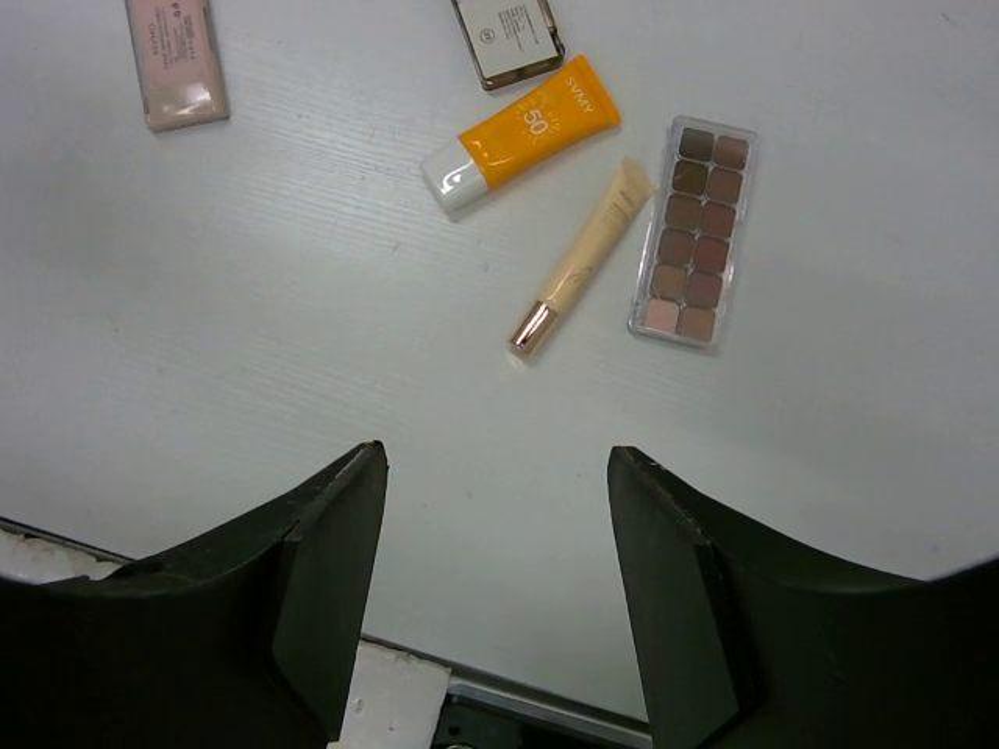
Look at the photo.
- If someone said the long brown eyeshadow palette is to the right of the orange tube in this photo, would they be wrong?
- no
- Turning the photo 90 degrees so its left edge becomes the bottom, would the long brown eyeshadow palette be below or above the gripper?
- above
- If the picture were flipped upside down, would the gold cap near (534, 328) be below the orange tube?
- no
